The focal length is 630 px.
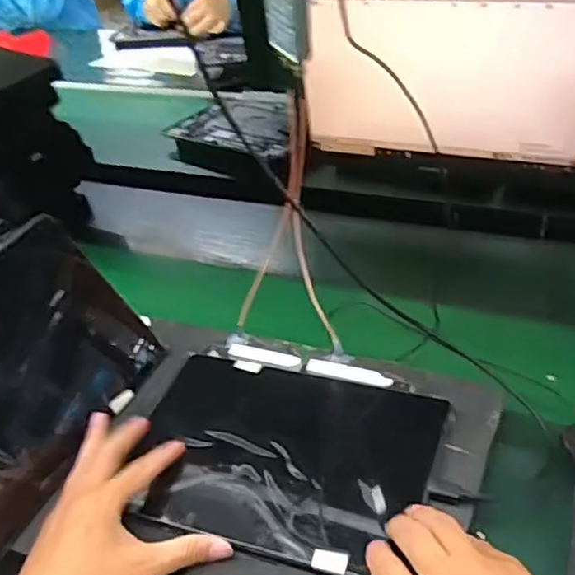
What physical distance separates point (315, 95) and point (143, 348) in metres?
0.391

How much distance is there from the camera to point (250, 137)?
3.308 feet

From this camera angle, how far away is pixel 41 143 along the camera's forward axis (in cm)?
86.9

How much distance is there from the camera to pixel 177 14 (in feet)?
4.946

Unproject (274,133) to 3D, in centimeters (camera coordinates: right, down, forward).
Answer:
(-1.6, -24.1, 102.5)

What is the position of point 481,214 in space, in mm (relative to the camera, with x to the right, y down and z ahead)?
(272, -101, 863)

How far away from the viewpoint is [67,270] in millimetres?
570

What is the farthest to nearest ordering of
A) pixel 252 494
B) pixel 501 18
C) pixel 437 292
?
pixel 437 292 → pixel 501 18 → pixel 252 494

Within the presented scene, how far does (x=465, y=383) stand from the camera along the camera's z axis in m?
0.531

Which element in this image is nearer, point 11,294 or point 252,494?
point 252,494

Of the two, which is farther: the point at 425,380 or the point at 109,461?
the point at 425,380

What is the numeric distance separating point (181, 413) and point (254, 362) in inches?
3.12

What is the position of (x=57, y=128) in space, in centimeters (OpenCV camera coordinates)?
(-29.8, -20.5, 88.5)

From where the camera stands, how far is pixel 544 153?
2.318ft

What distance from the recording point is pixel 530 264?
0.853 meters

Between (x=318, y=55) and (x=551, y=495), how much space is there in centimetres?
57.1

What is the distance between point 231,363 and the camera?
588 mm

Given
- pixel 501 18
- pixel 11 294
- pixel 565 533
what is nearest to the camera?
pixel 565 533

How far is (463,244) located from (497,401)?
41.5cm

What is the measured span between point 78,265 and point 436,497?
0.367 metres

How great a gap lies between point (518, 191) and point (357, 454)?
41.0 cm

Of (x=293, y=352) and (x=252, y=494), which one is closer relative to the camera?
(x=252, y=494)

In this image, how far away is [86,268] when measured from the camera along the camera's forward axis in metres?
0.587
